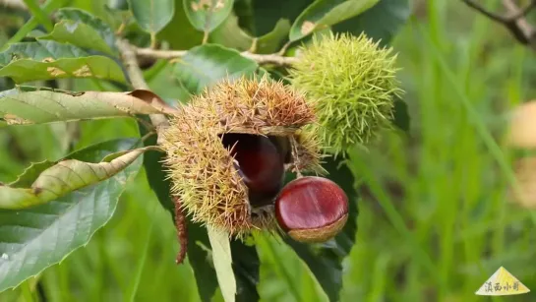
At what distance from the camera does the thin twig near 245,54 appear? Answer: I'd say 46.3 centimeters.
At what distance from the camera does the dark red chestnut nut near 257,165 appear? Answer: I'd say 39.2 centimeters.
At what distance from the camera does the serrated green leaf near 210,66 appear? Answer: I'd say 44.1 centimeters.
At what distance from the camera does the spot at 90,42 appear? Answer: I'd say 45.1 centimeters.
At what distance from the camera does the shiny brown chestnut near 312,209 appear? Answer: I'd say 38.1 centimeters.
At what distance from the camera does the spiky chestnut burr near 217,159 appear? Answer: I'd say 38.2 centimeters.
